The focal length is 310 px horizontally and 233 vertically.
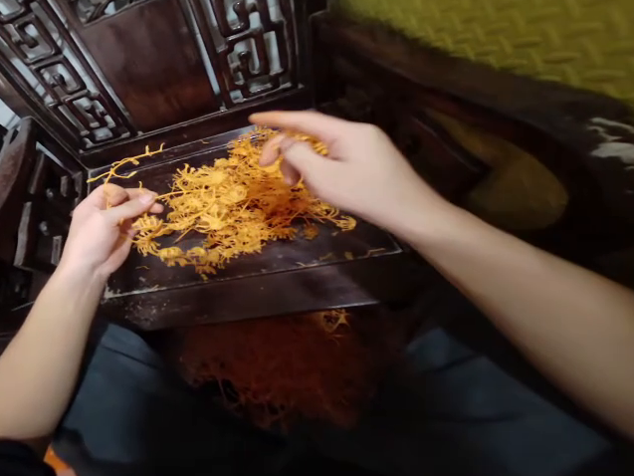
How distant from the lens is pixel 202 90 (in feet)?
1.73

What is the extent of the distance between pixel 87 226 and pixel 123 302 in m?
0.31

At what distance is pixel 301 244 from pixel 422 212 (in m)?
0.31

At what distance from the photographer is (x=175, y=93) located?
20.16 inches

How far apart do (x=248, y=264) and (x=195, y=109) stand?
40.9 centimetres

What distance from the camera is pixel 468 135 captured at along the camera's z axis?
46.3 cm

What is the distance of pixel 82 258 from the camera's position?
9.51 inches

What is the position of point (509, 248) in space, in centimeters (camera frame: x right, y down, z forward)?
(10.1, 0.4, 27.3)

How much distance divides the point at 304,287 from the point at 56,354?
0.35 meters

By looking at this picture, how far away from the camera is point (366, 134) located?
0.25 m

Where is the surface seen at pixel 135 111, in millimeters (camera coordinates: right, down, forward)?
(-314, -322, 507)

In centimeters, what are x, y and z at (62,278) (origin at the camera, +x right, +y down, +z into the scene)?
(-21.8, 6.1, 23.7)

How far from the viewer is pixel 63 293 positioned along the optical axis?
0.24 meters

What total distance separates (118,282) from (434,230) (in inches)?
18.47

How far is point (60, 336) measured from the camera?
0.816 ft

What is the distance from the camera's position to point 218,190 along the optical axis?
1.059ft

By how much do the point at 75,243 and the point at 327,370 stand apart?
1.706ft

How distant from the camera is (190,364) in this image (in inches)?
29.01
